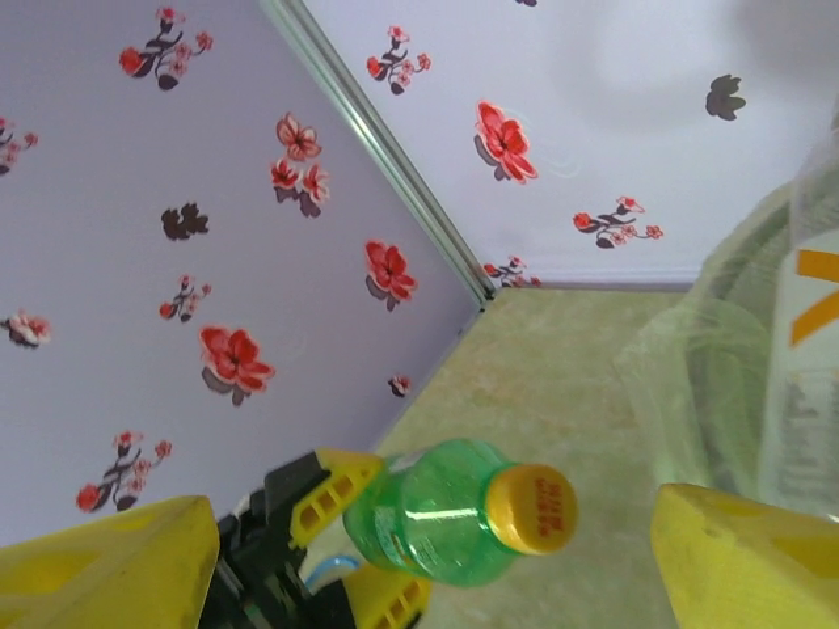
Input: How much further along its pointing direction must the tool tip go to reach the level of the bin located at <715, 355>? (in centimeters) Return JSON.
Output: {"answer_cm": 9.4}
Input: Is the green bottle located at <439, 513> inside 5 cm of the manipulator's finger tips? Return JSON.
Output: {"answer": false}
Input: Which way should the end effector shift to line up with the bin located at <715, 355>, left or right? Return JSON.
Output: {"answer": "right"}
